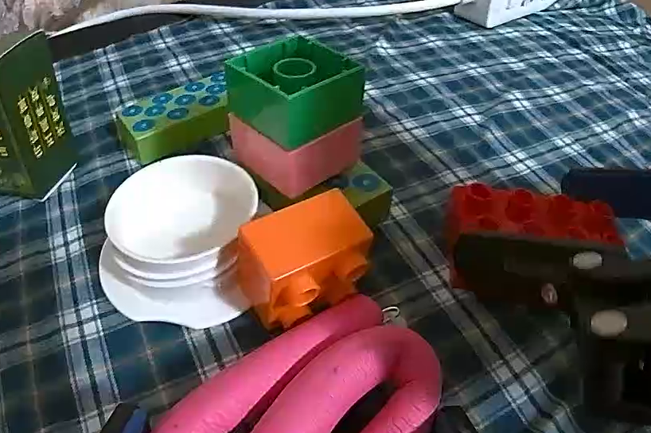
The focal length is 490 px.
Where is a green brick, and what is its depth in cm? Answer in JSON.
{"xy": [294, 93], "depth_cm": 12.6}
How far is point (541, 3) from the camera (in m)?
0.327
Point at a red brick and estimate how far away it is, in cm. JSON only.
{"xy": [528, 213], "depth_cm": 14.6}
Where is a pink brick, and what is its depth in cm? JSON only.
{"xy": [298, 157], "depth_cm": 14.3}
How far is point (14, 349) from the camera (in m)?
0.142
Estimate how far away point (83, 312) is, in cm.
15.1
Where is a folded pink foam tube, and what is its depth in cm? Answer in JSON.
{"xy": [294, 426], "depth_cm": 10.4}
